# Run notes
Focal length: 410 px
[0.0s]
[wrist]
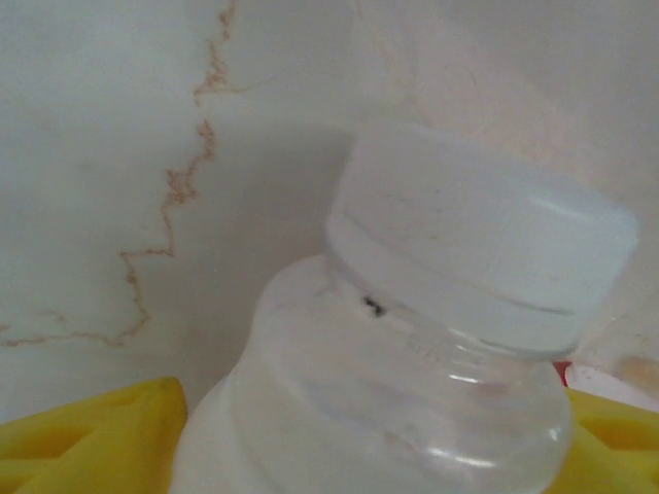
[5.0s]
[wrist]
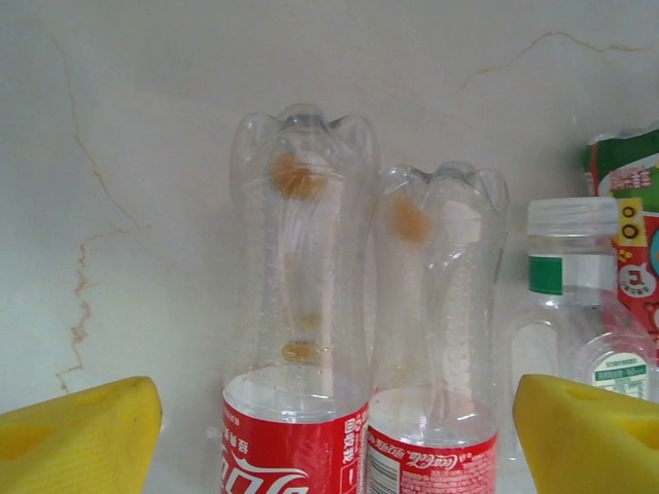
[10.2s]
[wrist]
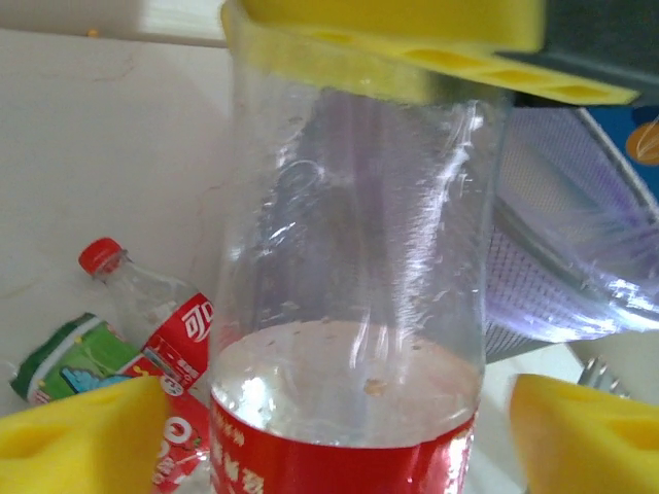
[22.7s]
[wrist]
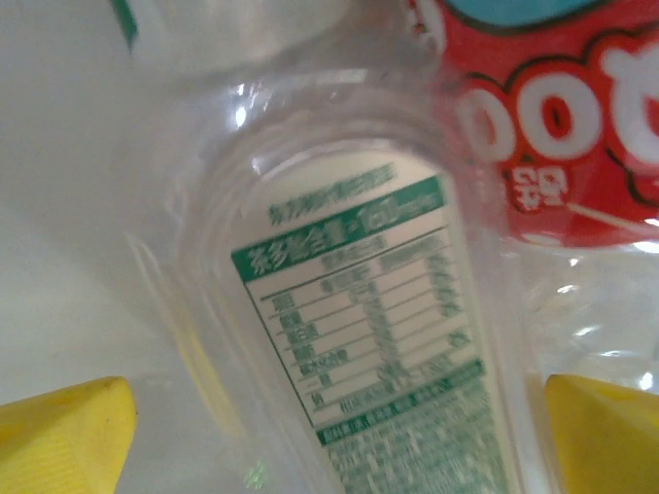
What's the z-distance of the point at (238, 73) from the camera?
10 cm
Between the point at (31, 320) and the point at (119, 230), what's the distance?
3 cm
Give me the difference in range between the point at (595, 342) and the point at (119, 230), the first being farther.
4 cm
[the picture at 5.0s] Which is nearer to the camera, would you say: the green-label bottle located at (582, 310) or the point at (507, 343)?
the green-label bottle located at (582, 310)
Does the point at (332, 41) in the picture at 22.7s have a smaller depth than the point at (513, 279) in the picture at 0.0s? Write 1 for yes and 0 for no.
0
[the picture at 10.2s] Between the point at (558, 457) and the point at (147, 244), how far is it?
37 cm
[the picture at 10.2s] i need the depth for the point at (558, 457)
7 cm
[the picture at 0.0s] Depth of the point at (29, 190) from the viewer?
8 cm
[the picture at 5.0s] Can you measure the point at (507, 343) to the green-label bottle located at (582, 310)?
5 cm
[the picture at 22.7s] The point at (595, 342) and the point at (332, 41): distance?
13 cm
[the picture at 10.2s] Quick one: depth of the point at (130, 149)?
41 cm
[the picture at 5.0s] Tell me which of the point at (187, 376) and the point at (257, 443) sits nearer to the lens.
the point at (257, 443)
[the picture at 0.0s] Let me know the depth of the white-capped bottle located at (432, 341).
7 cm
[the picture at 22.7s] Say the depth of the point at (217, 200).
10 cm
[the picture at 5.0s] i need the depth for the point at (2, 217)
17 cm
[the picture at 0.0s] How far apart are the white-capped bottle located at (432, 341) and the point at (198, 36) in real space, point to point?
7 cm
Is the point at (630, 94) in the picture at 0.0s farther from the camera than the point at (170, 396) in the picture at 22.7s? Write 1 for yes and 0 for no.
0
